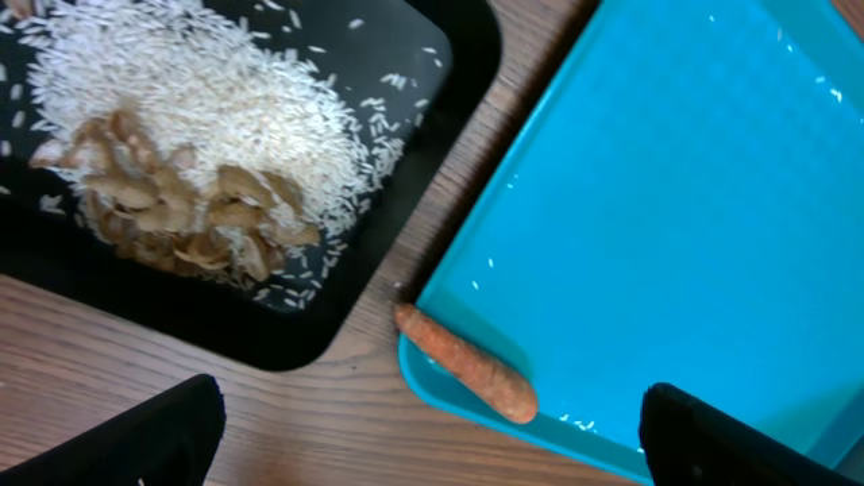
In centimeters, what is the displacement from the camera's optical center to the carrot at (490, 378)? Use the axes x right, y down, z forward. (3.2, 7.5, 24.4)
